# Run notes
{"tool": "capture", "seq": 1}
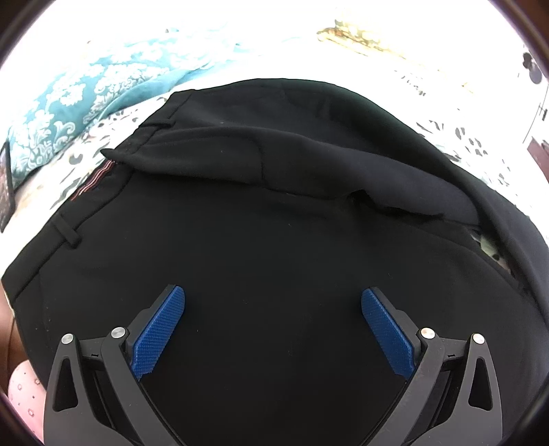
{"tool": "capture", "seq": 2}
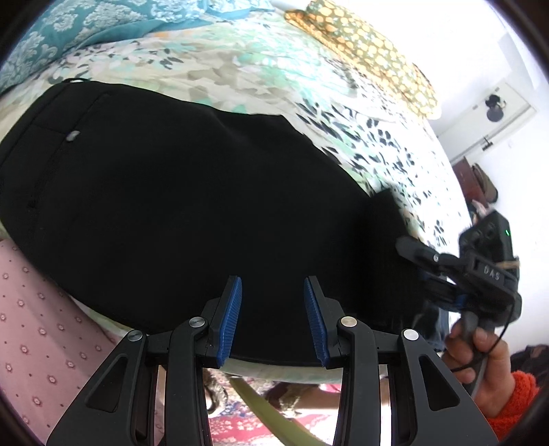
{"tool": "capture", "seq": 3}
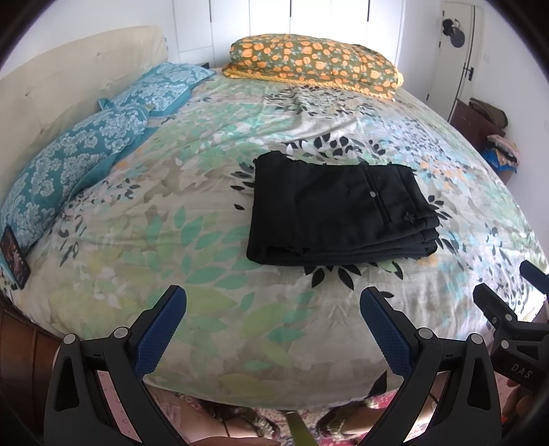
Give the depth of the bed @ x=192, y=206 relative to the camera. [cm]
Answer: 37.7 cm
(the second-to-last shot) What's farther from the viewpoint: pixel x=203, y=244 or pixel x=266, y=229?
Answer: Pixel x=266, y=229
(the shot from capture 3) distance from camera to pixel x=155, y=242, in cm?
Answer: 32.2 cm
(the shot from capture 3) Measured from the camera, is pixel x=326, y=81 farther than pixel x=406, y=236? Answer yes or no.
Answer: Yes
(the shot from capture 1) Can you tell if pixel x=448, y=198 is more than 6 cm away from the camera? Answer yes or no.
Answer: Yes
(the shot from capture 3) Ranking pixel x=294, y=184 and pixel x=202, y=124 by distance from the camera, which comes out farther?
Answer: Pixel x=202, y=124
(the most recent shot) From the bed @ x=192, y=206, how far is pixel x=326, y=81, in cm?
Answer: 98.2 cm
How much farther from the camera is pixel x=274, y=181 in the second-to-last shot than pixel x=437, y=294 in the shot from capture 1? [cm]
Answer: 10.6 cm
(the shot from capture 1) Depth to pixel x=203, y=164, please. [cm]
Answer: 14.8 cm
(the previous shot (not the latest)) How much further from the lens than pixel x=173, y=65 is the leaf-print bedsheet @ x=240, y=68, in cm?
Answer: 7.1 cm
